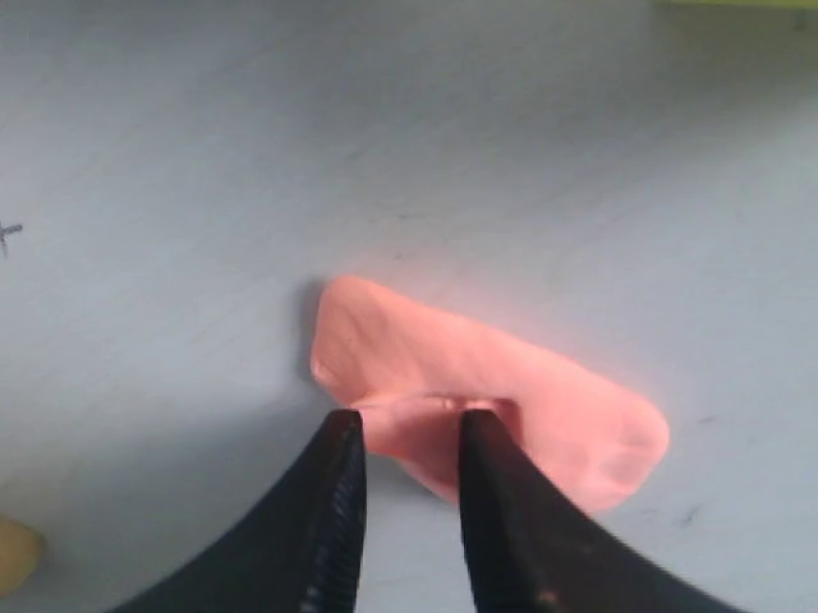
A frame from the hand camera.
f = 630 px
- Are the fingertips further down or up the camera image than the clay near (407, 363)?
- Down
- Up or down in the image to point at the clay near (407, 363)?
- Up
